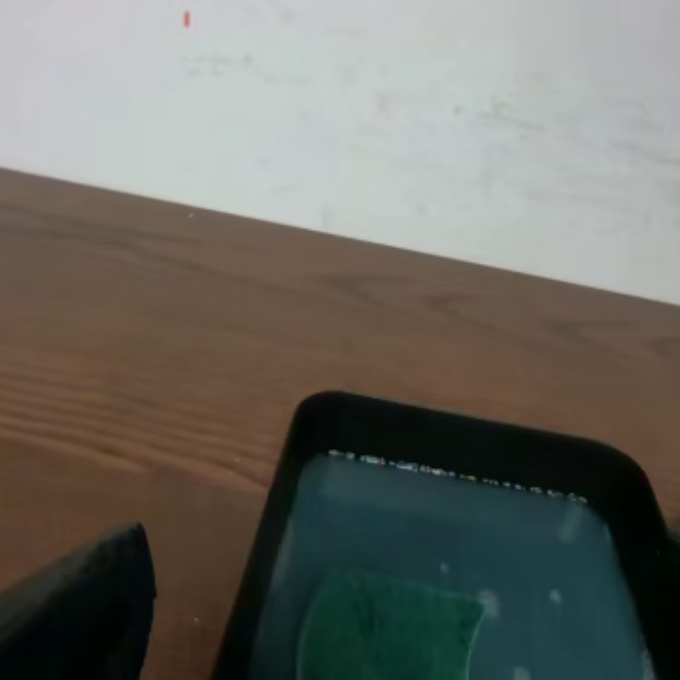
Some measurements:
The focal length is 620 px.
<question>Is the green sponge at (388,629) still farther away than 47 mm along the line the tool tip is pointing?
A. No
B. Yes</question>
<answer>B</answer>
